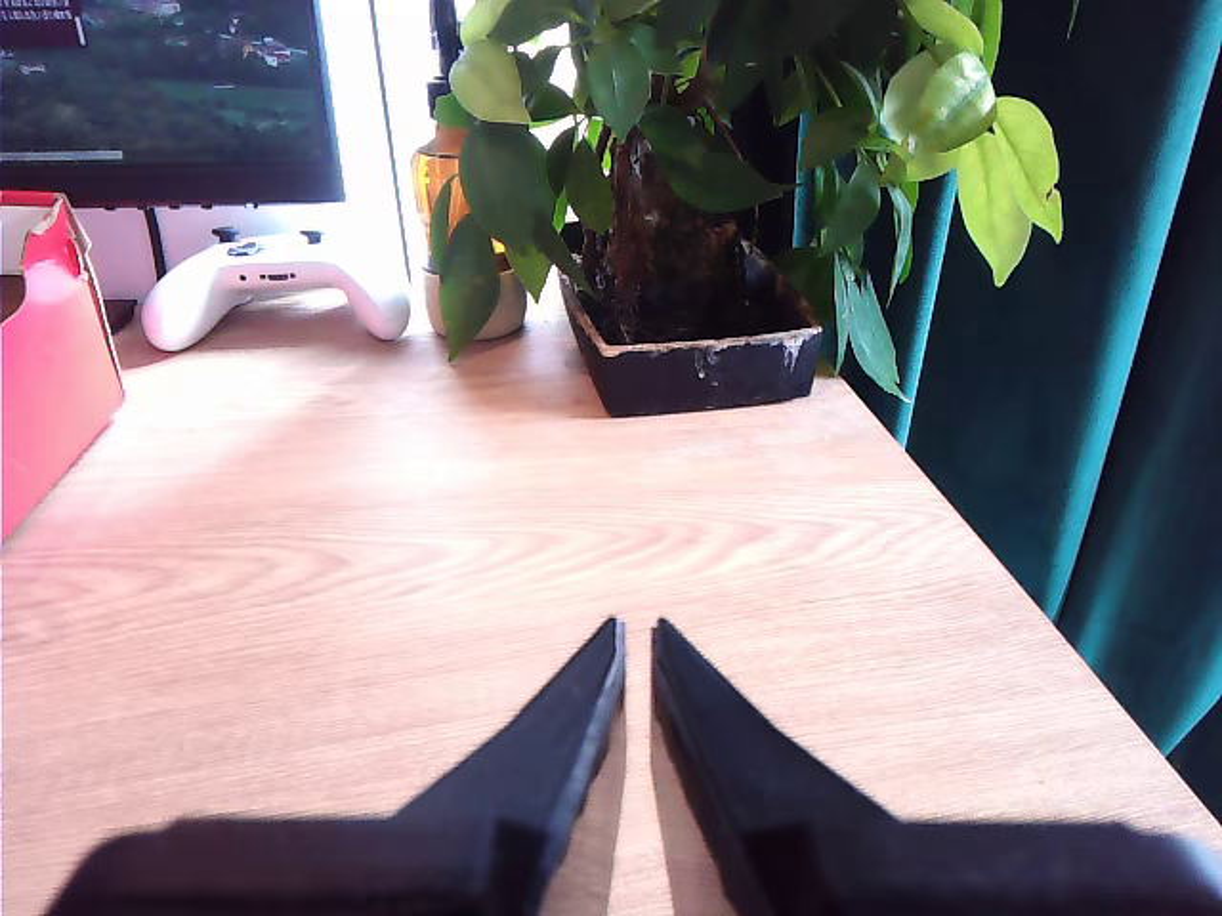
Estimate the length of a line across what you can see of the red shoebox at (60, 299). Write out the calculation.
True size ≈ 12.9 cm
Edges: (59, 194), (63, 475)
Size in pixels = √((63 - 59)² + (475 - 194)²) = 281 px
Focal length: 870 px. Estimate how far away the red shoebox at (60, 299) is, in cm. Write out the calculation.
Distance = focal length × true size / size in pixels = 870 × 12.9 / 281 = 39.9 cm
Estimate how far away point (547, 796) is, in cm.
8.1
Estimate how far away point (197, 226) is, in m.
0.57
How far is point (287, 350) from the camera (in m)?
0.53
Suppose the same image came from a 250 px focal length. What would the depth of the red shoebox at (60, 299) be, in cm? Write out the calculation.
Distance = focal length × true size / size in pixels = 250 × 12.9 / 281 = 11.5 cm
